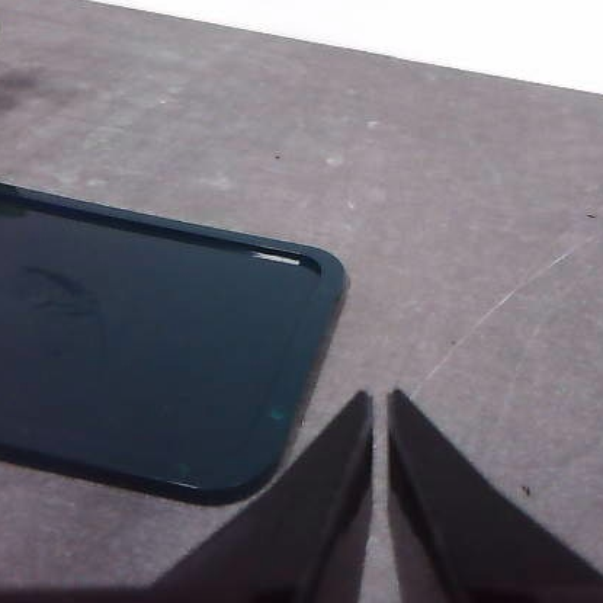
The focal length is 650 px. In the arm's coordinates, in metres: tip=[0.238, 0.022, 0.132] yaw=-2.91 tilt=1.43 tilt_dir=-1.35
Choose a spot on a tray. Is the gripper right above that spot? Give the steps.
Tray: at (90, 340)
Where the gripper would land: below the image
Offset right in the image ≈ -0.117 m
Offset up in the image ≈ 0.139 m
Image right, in the arm's axes = (cos(yaw), sin(yaw)) = (cos(-2.91), sin(-2.91)) = (-0.973, -0.230)
Image up, in the arm's axes = (-sin(yaw), cos(yaw)) = (0.230, -0.973)
Move = offset right × image right + offset up × image up = -0.117 × (-0.973, -0.230) + 0.139 × (0.230, -0.973) = (0.146, -0.108) m
Goal = tip + move = (0.238, 0.022) + (0.146, -0.108) = (0.384, -0.086) m
Distance to move = √(0.146² + (-0.108)²) = 0.182 m
Lined up (within 0.02 m)? 0.182 ≥ 0.02, so no
